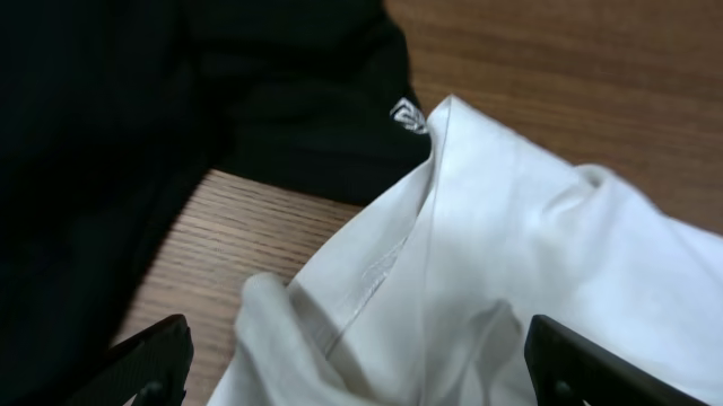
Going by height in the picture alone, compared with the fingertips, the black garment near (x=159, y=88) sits higher.
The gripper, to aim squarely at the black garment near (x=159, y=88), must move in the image up.
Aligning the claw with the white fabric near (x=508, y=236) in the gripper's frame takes 5.1 cm to the right and 0.8 cm up.
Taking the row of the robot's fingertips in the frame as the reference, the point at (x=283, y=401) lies below it.
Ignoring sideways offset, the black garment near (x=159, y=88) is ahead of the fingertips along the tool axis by 4.8 cm.
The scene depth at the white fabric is 12.4 cm.
